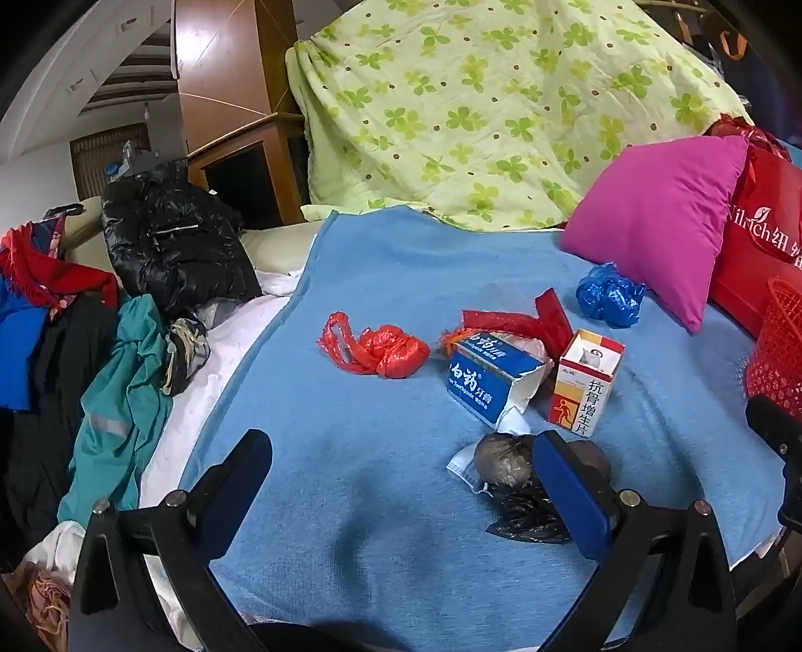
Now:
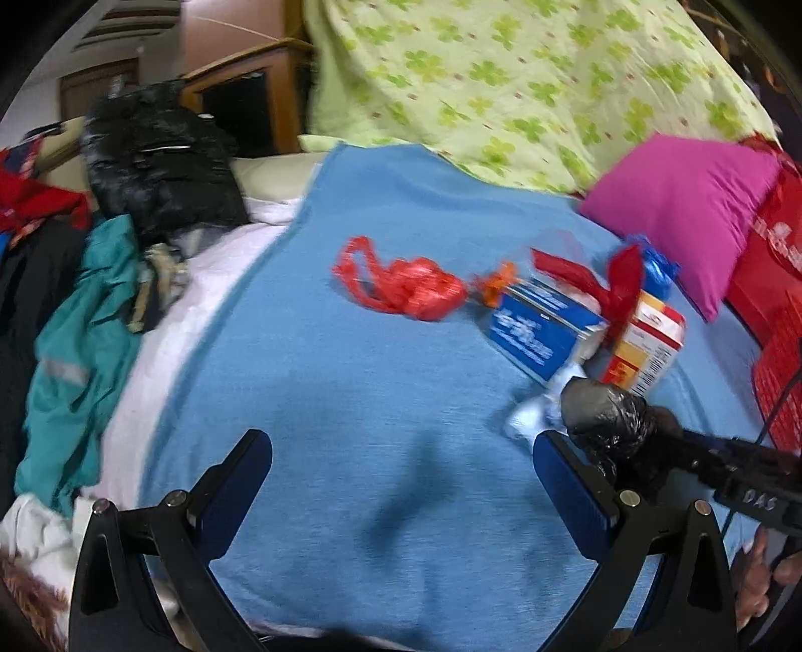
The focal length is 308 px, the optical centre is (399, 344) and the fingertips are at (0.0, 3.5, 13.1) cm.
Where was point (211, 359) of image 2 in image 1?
[227, 418]
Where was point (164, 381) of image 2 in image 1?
[190, 435]
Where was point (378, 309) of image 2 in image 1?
[356, 371]
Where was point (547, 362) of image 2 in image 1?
[489, 407]
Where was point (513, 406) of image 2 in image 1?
[457, 447]
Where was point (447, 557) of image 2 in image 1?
[393, 568]
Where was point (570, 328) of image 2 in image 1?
[504, 376]
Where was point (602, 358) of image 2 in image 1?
[554, 395]
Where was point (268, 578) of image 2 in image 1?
[261, 580]
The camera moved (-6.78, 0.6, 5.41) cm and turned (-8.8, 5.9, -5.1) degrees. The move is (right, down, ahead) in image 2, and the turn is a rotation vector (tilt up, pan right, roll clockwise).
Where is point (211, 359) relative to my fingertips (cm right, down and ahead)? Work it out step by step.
Match in image 1: (227, 418)
Lens distortion: too large to triangulate
Depth ≈ 26.6 cm
Right of the camera ≈ -18.8 cm
Down from the camera ≈ 1.6 cm
From the fingertips = (right, down, depth) - fingertips = (-18.8, 1.6, 26.6) - (0.0, 3.5, 13.1) = (-18.8, -1.9, 13.5) cm
Would the fingertips close on that exact spot? no
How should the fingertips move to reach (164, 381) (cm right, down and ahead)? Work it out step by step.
Match in image 1: (190, 435)
Lens distortion: too large to triangulate
Depth ≈ 24.5 cm
Right of the camera ≈ -24.0 cm
Down from the camera ≈ 3.8 cm
From the fingertips = (right, down, depth) - fingertips = (-24.0, 3.8, 24.5) - (0.0, 3.5, 13.1) = (-24.0, 0.3, 11.4) cm
Would the fingertips close on that exact spot? no
